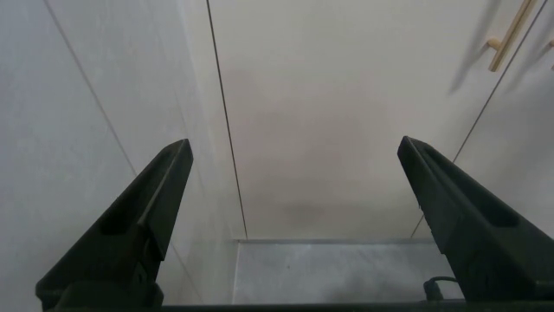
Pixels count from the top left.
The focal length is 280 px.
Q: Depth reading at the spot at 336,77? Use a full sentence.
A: The scene depth at the spot at 336,77 is 38.7 cm.
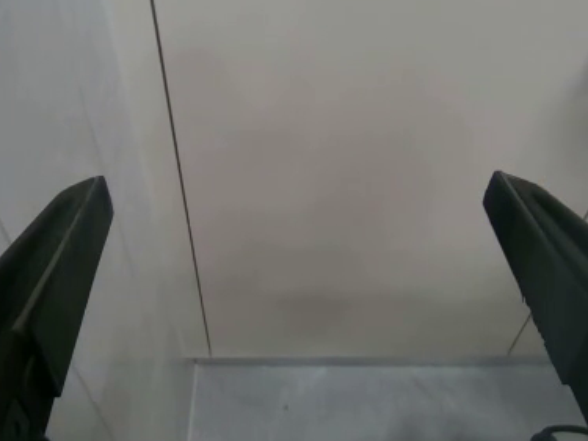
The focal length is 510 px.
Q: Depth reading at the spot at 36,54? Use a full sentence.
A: The scene depth at the spot at 36,54 is 25.0 cm.
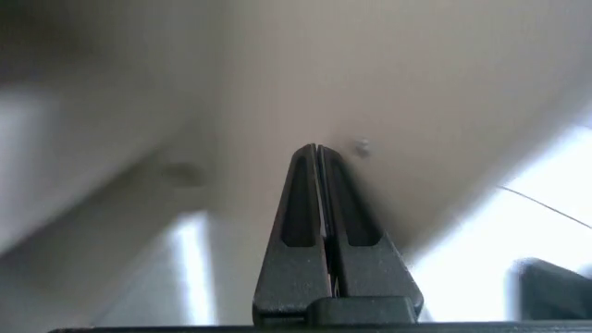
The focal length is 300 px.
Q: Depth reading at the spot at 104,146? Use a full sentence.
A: The scene depth at the spot at 104,146 is 41.2 cm.
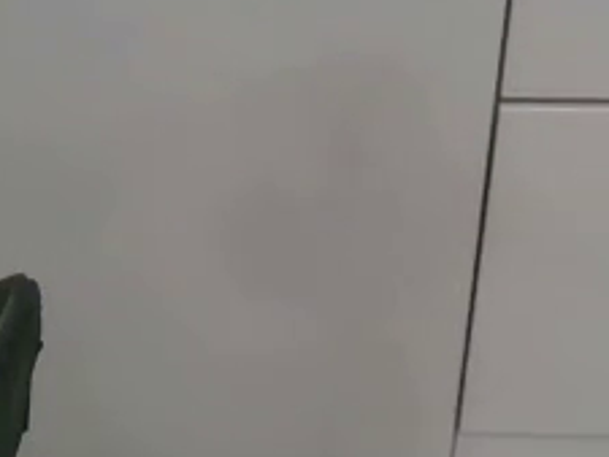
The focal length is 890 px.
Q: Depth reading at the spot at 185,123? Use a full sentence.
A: The scene depth at the spot at 185,123 is 42.9 cm.
